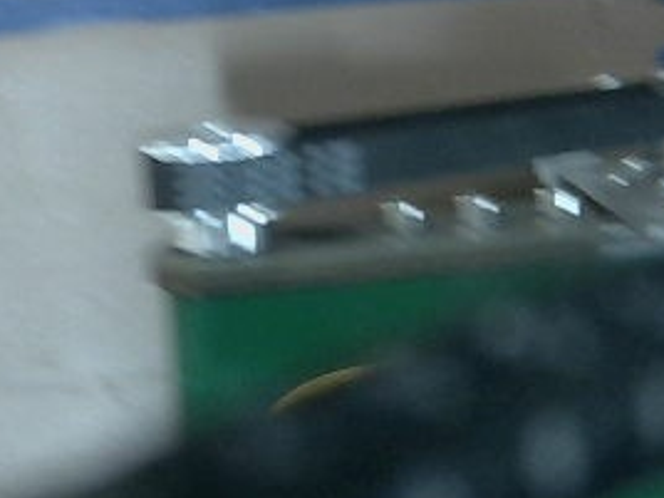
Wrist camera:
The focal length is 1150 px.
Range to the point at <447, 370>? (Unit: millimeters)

Approx. 149 mm.

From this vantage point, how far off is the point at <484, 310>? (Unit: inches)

Approx. 8.2 in.

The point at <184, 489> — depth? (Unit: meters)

Approx. 0.135 m.

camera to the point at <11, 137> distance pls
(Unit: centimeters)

Approx. 26.6 cm.

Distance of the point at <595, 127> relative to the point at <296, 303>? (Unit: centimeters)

Approx. 6.8 cm.

